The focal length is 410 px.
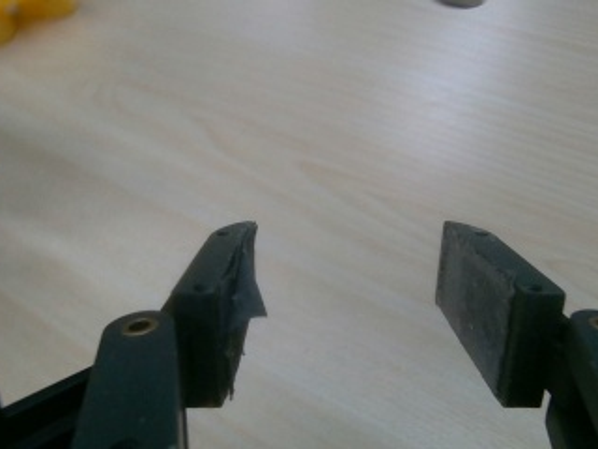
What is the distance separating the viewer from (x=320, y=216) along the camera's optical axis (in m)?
0.23

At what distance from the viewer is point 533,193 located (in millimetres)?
230

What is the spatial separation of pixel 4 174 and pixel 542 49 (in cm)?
38.8

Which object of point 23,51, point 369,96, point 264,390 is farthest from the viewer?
point 23,51

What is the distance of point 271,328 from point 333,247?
5.3 cm

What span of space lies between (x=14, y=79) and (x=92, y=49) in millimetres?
60

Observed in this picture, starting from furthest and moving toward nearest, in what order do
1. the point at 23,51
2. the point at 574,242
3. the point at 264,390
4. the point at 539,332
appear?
the point at 23,51
the point at 574,242
the point at 264,390
the point at 539,332

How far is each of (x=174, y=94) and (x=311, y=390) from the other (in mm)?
219

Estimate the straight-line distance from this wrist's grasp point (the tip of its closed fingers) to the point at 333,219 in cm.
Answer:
11.2

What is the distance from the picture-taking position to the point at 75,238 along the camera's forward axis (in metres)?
0.22

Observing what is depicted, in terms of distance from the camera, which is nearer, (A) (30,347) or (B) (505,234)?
(A) (30,347)

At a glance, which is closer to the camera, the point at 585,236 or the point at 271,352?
the point at 271,352

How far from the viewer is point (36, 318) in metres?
0.20

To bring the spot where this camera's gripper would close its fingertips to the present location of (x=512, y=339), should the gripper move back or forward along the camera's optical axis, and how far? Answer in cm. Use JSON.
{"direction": "back", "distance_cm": 4.0}

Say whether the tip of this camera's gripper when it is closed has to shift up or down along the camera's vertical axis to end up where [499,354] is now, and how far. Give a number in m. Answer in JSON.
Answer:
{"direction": "down", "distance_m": 0.018}

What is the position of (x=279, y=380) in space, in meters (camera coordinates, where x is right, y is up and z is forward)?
(-0.008, -0.068, 0.176)

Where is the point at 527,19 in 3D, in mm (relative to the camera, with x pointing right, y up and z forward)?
(193, 172, 334)

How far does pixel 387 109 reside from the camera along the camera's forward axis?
274 millimetres

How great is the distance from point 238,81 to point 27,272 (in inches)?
7.10

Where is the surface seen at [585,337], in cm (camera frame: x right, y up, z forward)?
(4.6, -1.8, 6.4)

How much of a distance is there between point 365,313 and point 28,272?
0.17 m

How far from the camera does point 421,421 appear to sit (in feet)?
0.54

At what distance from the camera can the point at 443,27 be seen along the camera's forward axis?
1.081 feet

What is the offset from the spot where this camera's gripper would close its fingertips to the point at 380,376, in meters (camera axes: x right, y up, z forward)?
(0.024, -0.060, 0.064)

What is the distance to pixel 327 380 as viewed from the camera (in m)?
0.18

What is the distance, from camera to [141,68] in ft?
1.01
